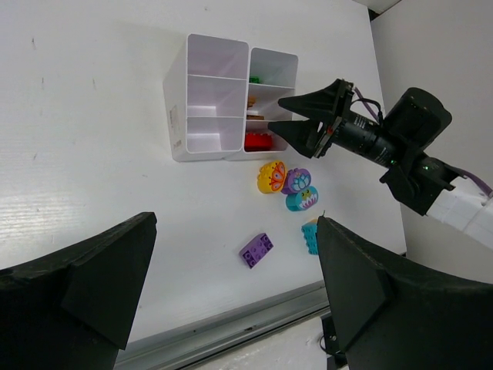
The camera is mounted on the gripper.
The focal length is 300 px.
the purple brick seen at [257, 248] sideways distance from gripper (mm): right by 24
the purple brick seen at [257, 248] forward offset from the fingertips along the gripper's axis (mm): 176
